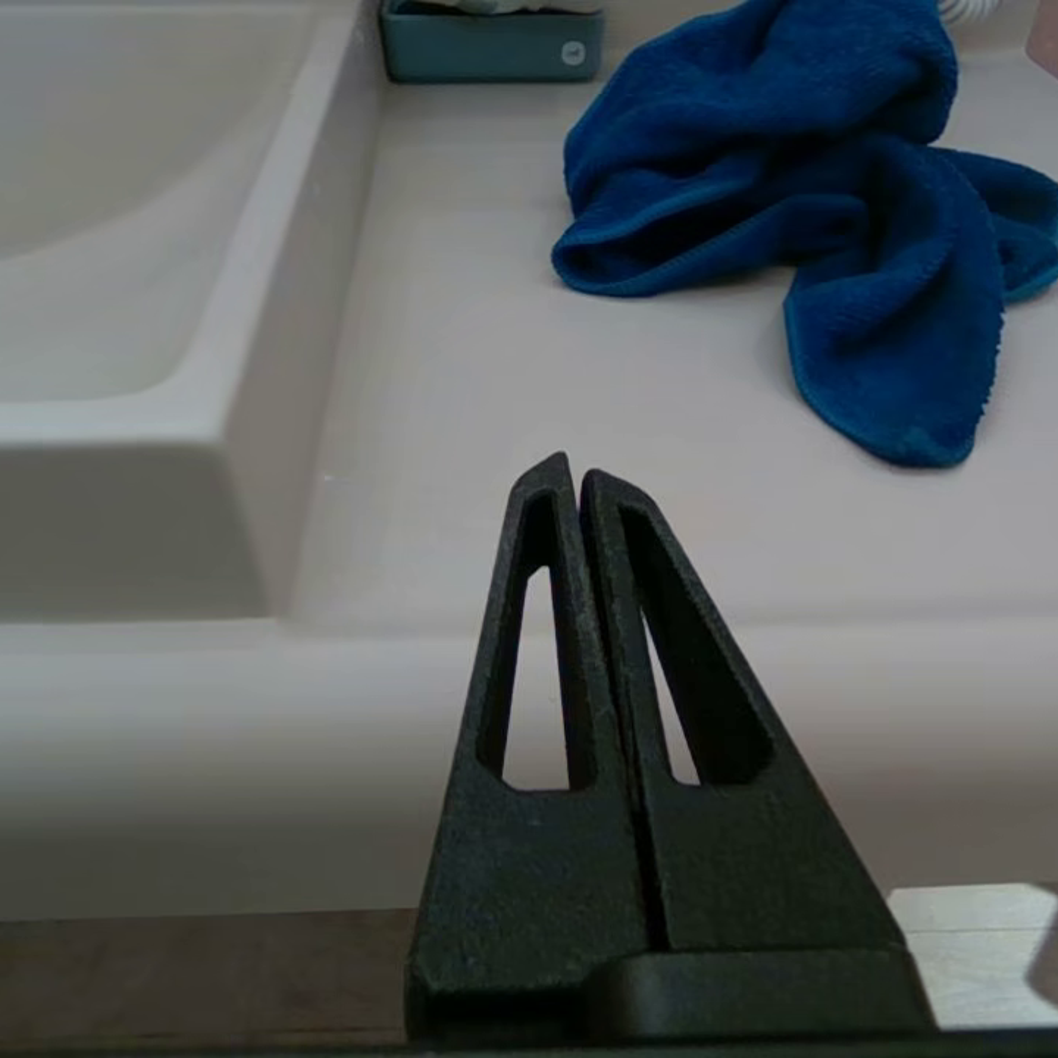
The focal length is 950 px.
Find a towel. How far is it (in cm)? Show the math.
Location: (822, 190)
Endpoints: (616, 68), (1032, 298)
Size in the image = √((1032 − 616)² + (298 − 68)²) = 475 px
Actual size ≈ 17.8 cm
Depth = focal length × actual size ÷ size in the image = 950 × 17.8 ÷ 475 = 35.6 cm
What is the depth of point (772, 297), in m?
0.350
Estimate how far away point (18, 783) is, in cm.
20.9
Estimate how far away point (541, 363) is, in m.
0.318
